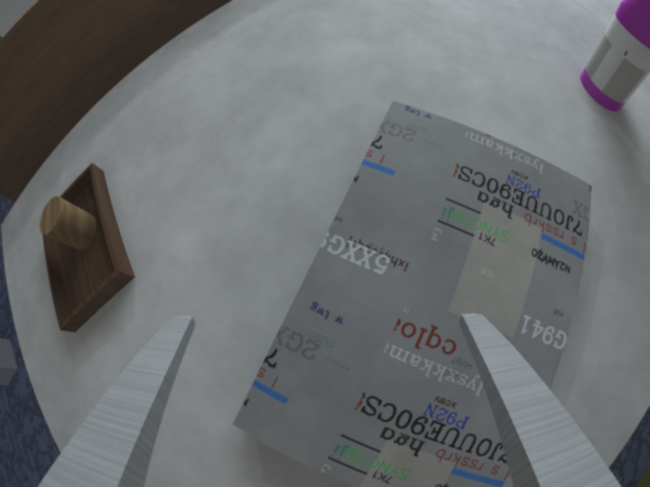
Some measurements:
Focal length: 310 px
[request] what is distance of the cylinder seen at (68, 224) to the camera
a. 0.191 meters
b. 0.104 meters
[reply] a
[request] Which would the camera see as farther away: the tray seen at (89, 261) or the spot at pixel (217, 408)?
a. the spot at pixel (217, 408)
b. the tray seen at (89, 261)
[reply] b
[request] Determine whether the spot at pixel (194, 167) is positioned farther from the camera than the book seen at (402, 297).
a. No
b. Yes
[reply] b
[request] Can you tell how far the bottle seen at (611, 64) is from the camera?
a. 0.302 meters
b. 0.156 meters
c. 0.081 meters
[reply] b
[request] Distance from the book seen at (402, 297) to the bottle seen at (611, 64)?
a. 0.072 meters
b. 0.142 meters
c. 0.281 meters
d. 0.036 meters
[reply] c
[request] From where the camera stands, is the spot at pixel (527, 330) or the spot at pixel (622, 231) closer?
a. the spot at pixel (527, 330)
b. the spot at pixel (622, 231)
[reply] a
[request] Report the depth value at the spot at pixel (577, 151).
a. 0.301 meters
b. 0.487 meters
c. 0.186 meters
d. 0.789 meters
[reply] c
